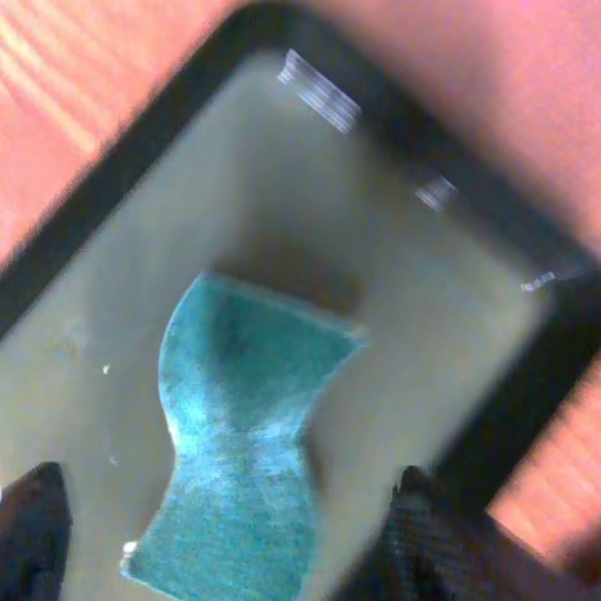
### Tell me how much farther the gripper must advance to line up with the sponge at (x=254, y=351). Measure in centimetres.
9.7

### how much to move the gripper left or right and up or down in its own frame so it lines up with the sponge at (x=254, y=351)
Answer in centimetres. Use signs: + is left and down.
(-0.9, 3.0)

